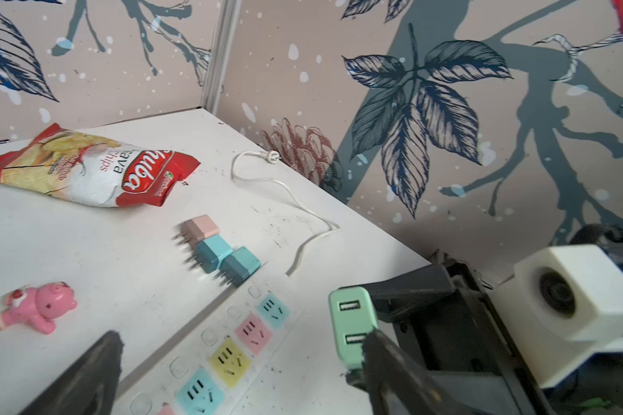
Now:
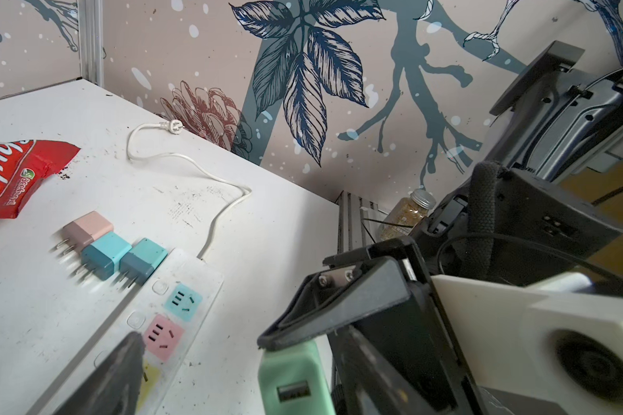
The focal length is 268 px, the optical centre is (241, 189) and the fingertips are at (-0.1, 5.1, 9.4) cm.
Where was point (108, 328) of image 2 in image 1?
[212, 313]
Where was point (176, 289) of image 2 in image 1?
[267, 296]
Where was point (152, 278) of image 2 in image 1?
[248, 281]
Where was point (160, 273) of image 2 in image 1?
[254, 279]
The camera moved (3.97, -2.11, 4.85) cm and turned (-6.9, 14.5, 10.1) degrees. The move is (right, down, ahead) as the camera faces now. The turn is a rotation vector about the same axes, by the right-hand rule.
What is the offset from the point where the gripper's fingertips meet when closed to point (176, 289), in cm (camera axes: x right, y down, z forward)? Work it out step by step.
In image 1: (267, 296)
Lens distortion: small
Corrected for the turn = (267, 296) rotated by (6.9, -14.5, -10.1) degrees = (214, 260)
Parallax in x = 214 - 176 = 38 px
Pixels from centre = 214 - 241 = -27 px
Depth = (focal length * move right - pixels from centre * move ahead) / parallax = (268 * 3.97 - (-27) * 4.85) / 38 = (1063.96 - (-130.95)) / 38 = 1194.91 / 38 = 31.4 cm
Right of the camera ~ -7.6 cm
Down from the camera ~ 10.9 cm
From the fingertips = (right, down, depth) - fingertips = (-7.6, 10.9, 31.4) - (-0.1, 5.1, 9.4) = (-7.5, 5.8, 22.0) cm
If I closed now, would that point be between the fingertips? no
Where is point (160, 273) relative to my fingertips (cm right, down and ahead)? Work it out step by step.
In image 1: (254, 279)
Lens distortion: small
Corrected for the turn = (254, 279) rotated by (6.9, -14.5, -10.1) degrees = (199, 248)
Parallax in x = 199 - 160 = 39 px
Pixels from centre = 199 - 241 = -42 px
Depth = (focal length * move right - pixels from centre * move ahead) / parallax = (268 * 3.97 - (-42) * 4.85) / 39 = (1063.96 - (-203.7)) / 39 = 1267.66 / 39 = 32.5 cm
Right of the camera ~ -9.9 cm
Down from the camera ~ 9.6 cm
From the fingertips = (right, down, depth) - fingertips = (-9.9, 9.6, 32.5) - (-0.1, 5.1, 9.4) = (-9.8, 4.5, 23.1) cm
If I closed now, would that point be between the fingertips? no
